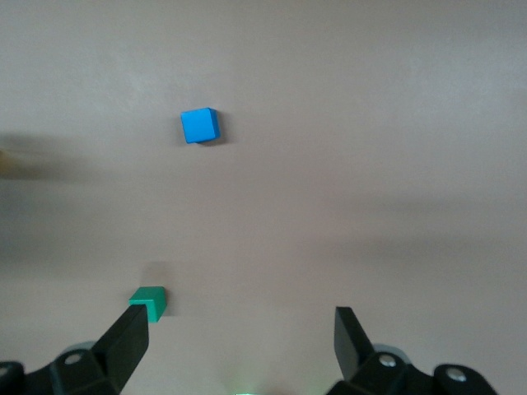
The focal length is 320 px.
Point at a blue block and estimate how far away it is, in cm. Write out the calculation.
Position in the image: (200, 123)
Endpoints: (183, 129), (217, 122)
Apparent size = sqrt((217 - 183)^2 + (129 - 122)^2) = 35 px
True size: about 5.5 cm
Distance = focal length * true size / apparent size = 320 * 5.5 / 35 = 50.3 cm
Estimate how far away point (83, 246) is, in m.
0.609
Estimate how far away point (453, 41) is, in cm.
50.9
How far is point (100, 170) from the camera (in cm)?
57.5
